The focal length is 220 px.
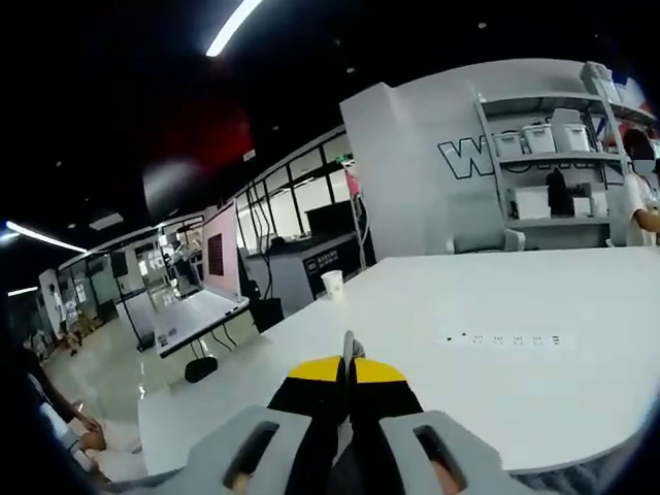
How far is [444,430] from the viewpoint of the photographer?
42 millimetres

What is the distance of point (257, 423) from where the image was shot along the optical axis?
0.047 m

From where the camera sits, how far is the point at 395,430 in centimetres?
4.7

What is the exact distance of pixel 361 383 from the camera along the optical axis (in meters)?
0.080

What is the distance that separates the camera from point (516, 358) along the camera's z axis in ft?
0.665

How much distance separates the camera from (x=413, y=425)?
0.048 meters

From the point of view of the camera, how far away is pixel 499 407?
150 millimetres

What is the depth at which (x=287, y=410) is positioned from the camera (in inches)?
2.29
